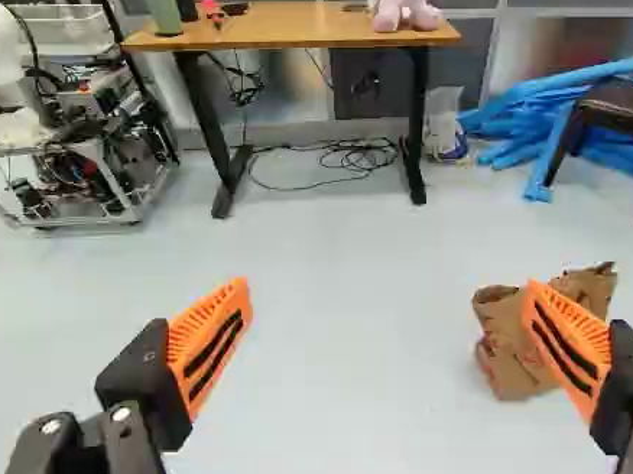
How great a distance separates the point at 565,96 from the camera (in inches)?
56.54

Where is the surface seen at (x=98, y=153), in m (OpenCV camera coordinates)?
(-0.703, -0.279, 1.281)

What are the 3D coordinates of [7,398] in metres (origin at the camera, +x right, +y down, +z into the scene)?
(-0.851, 0.448, 1.149)

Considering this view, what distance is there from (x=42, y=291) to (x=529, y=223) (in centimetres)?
186.8

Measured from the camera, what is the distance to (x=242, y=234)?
1511mm

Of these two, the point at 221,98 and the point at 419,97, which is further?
the point at 221,98

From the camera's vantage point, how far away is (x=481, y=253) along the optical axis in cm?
125.9

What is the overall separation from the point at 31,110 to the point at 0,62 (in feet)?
0.524

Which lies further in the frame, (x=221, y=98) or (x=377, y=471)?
(x=221, y=98)

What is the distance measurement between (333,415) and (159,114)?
1390mm

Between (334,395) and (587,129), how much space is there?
178.4 cm

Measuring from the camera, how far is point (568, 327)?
4.88 inches

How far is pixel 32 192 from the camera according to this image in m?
1.524

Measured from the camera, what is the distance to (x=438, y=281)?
3.938ft

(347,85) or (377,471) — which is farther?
(347,85)

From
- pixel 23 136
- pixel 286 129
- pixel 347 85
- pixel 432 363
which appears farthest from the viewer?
pixel 286 129

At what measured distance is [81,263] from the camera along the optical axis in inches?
58.82

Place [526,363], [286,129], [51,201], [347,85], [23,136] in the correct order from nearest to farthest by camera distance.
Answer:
[526,363]
[23,136]
[51,201]
[347,85]
[286,129]

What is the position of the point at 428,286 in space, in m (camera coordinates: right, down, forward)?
(0.396, 0.178, 1.190)

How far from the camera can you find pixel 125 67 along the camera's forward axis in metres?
1.501

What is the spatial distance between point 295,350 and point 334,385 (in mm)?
166

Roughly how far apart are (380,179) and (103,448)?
64.52 inches

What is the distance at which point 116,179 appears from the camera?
136.2cm
